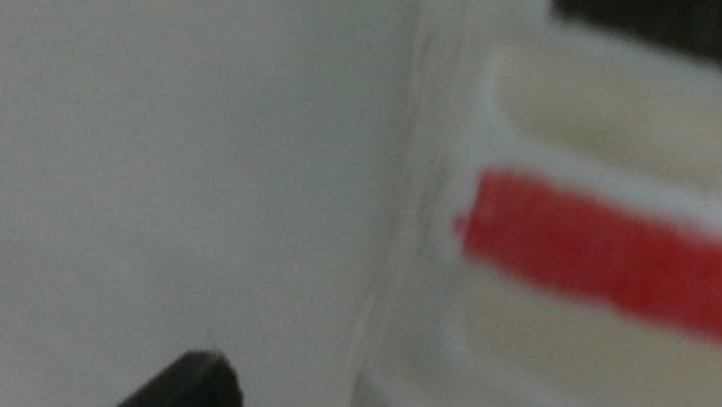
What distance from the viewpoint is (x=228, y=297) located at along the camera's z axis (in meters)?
0.180

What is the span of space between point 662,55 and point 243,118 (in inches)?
2.75

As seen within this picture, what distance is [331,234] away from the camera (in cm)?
16.7

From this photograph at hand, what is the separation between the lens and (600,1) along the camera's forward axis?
0.104 metres

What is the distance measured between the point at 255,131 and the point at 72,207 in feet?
0.111

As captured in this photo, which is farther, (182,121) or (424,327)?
(182,121)

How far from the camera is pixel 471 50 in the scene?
122 mm

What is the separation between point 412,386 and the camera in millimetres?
126

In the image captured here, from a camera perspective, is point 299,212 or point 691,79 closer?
point 691,79

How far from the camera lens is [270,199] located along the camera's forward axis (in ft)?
0.541

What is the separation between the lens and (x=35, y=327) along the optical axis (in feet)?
0.629

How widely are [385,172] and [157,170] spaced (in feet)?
0.109

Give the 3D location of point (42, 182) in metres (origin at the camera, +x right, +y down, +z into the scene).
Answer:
(-0.046, -0.003, 0.171)

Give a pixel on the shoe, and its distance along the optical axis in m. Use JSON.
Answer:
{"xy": [715, 172], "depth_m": 0.103}

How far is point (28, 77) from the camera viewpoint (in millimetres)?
159

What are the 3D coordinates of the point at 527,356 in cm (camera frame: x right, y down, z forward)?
(1.7, 1.6, 11.5)

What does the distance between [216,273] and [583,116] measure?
8.4 centimetres

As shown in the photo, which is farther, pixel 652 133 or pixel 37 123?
pixel 37 123
